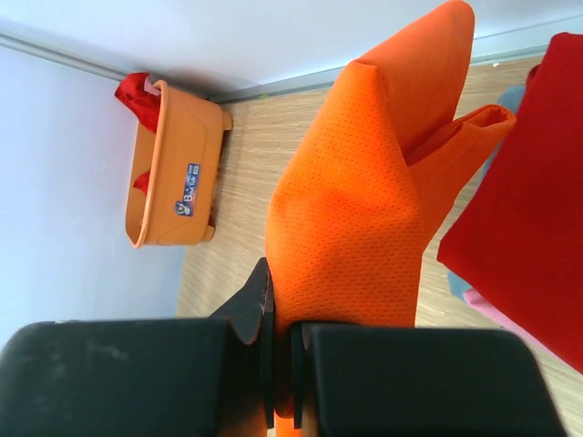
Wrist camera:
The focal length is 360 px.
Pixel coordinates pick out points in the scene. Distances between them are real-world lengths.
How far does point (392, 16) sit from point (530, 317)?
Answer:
33.7 cm
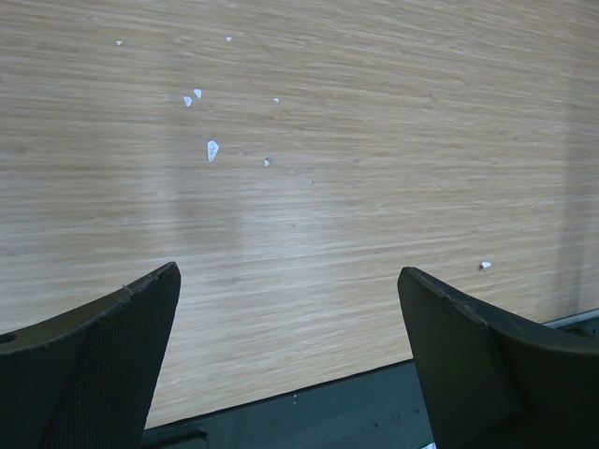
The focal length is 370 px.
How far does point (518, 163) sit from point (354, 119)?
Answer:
24.2 cm
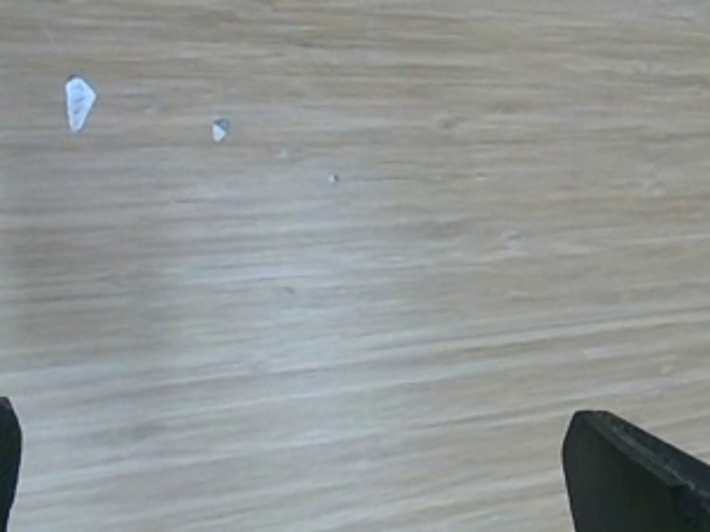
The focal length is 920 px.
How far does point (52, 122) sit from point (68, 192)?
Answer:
2.2 cm
